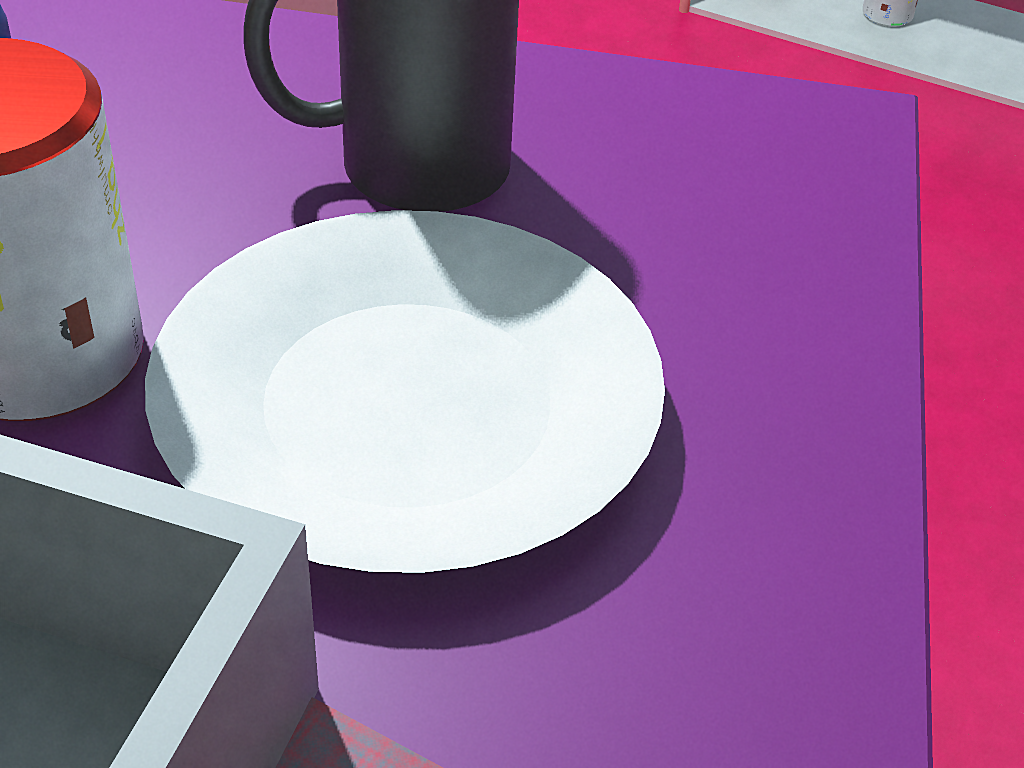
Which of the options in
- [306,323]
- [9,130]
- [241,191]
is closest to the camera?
[9,130]

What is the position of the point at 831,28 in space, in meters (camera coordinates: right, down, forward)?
(0.491, -0.547, 2.291)

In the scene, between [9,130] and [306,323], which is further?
[306,323]

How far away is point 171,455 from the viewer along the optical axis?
0.48 m

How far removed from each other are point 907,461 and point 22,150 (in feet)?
1.01

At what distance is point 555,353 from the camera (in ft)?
1.76

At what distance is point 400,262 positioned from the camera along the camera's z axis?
0.56 metres

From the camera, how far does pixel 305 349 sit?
0.54 metres

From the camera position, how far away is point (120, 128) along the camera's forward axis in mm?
636

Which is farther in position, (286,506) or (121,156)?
(121,156)

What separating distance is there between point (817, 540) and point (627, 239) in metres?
0.16

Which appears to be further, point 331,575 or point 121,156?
point 121,156

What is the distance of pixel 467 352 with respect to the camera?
54.0 centimetres

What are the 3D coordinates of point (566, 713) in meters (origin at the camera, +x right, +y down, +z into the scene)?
(0.016, 0.097, 0.437)

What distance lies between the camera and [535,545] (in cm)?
45.8

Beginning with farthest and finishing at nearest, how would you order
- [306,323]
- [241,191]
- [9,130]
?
[241,191] > [306,323] > [9,130]

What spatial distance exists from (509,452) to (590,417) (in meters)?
0.03

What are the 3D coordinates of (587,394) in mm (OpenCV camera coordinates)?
(26, 4, 519)

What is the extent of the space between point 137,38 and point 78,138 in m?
0.25

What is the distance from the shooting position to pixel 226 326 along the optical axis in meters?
0.53

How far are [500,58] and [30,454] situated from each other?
255mm

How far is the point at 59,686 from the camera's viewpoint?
1.420 feet

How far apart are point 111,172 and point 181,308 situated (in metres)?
0.07
